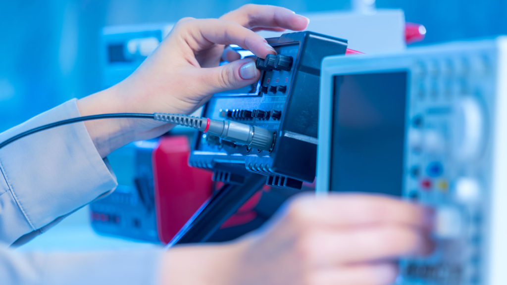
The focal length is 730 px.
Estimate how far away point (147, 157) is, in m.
0.890
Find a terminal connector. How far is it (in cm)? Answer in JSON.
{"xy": [225, 130], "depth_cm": 54.7}
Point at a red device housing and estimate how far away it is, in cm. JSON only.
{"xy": [177, 186], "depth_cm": 87.5}
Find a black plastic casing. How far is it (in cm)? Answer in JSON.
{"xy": [283, 128], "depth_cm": 53.2}
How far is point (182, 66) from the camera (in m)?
0.649
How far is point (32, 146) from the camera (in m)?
0.622
